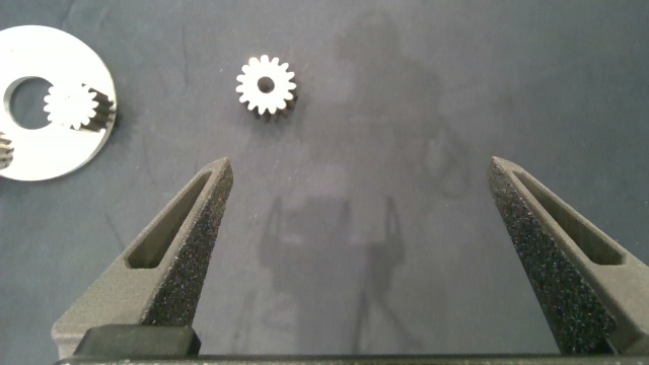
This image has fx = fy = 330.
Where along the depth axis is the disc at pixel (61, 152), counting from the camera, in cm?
It's roughly 28.9 centimetres from the lens.

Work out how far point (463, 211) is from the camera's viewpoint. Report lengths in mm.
That's 309 millimetres.

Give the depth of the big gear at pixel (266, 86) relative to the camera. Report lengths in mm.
Roughly 291 millimetres from the viewpoint.

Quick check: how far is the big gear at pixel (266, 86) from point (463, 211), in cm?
21.5 centimetres

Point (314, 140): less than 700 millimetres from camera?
yep

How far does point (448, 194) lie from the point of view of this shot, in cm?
I'd say 30.9 centimetres.

